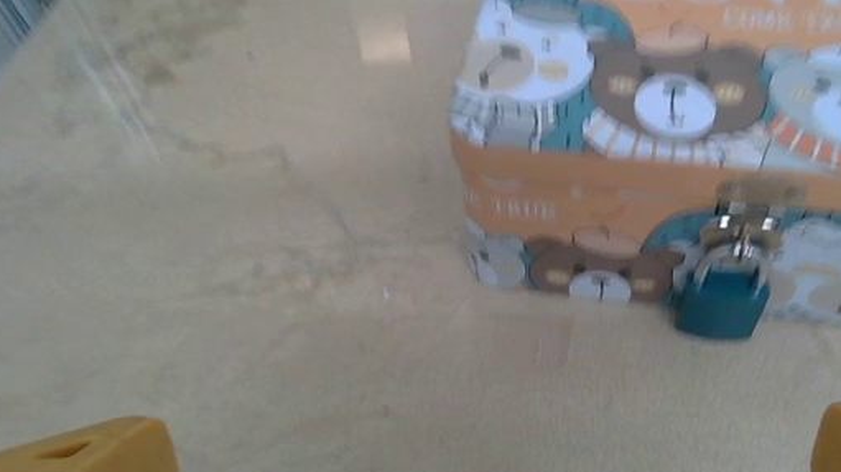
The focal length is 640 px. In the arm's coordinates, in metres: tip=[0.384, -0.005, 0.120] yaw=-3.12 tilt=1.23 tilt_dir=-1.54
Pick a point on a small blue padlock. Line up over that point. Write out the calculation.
Small blue padlock: pixel (721, 305)
Going straight down, the gripper lands: below the image
Gap right in the image ≈ 0.070 m
Gap up in the image ≈ 0.076 m
Image right, in the arm's axes = (cos(yaw), sin(yaw)) = (cos(-3.12), sin(-3.12)) = (-1.000, -0.022)
Image up, in the arm's axes = (-sin(yaw), cos(yaw)) = (0.022, -1.000)
Move = gap right × image right + gap up × image up = 0.070 × (-1.000, -0.022) + 0.076 × (0.022, -1.000) = (-0.068, -0.078) m
New position = tip + move = (0.384, -0.005) + (-0.068, -0.078) = (0.316, -0.083) m
Length of the move = √((-0.068)² + (-0.078)²) = 0.103 m
Lined up already (within 0.02 m)? 0.103 ≥ 0.02, so no
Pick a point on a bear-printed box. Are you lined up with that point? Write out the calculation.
Bear-printed box: pixel (647, 68)
Going straight down, the gripper lands: below the image
Gap right in the image ≈ 0.048 m
Gap up in the image ≈ 0.123 m
Image right, in the arm's axes = (cos(yaw), sin(yaw)) = (cos(-3.12), sin(-3.12)) = (-1.000, -0.022)
Image up, in the arm's axes = (-sin(yaw), cos(yaw)) = (0.022, -1.000)
Move = gap right × image right + gap up × image up = 0.048 × (-1.000, -0.022) + 0.123 × (0.022, -1.000) = (-0.045, -0.124) m
New position = tip + move = (0.384, -0.005) + (-0.045, -0.124) = (0.339, -0.129) m
Length of the move = √((-0.045)² + (-0.124)²) = 0.132 m
Lined up (within 0.02 m)? 0.132 ≥ 0.02, so no
